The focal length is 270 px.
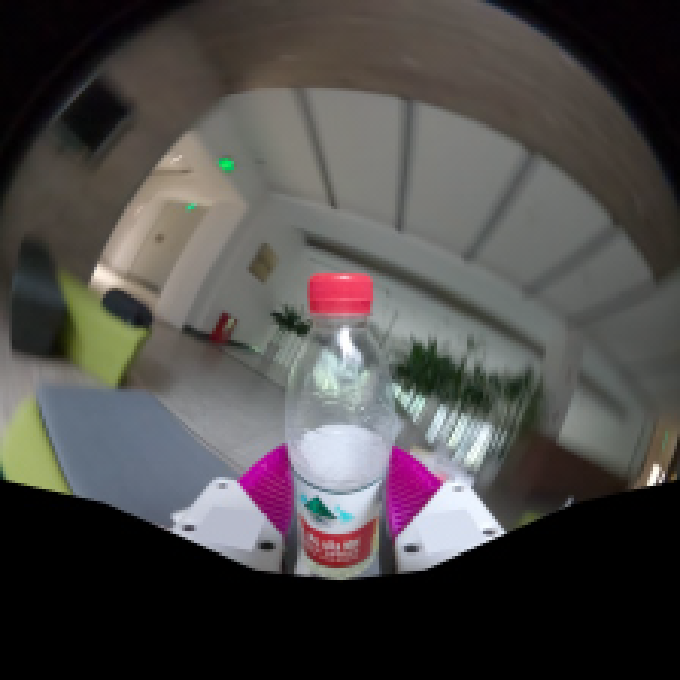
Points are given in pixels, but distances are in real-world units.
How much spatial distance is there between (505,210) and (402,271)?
3128mm

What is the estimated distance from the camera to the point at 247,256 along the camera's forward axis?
477.1cm

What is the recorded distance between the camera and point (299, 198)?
4.409 m

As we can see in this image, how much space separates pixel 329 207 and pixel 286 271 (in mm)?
2357

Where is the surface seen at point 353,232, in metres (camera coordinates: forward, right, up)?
(4.626, 0.242, 1.970)

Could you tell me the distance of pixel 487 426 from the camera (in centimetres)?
500.8

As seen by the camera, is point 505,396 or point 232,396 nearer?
point 232,396

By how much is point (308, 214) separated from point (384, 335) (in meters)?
4.046

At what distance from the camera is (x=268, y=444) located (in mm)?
1800

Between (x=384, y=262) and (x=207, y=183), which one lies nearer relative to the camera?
(x=207, y=183)

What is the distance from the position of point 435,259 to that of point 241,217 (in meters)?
3.496

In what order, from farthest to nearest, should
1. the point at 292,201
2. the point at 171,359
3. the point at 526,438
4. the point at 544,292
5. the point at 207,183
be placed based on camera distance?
the point at 292,201, the point at 207,183, the point at 526,438, the point at 544,292, the point at 171,359

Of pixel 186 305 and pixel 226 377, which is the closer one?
pixel 226 377

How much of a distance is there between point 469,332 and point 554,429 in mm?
3513

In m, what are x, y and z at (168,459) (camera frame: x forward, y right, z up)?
(0.462, -0.393, -0.276)

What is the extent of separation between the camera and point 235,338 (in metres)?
5.597

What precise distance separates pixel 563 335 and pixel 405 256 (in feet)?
11.078

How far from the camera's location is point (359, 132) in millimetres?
2316

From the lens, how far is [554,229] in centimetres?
204.2

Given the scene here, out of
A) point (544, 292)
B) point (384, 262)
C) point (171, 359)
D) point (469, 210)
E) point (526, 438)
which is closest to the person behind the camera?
point (171, 359)

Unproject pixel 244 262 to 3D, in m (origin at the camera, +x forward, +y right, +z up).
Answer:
(4.771, -1.861, 1.484)

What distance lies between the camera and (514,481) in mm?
3222

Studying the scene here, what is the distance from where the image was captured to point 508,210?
2311 mm
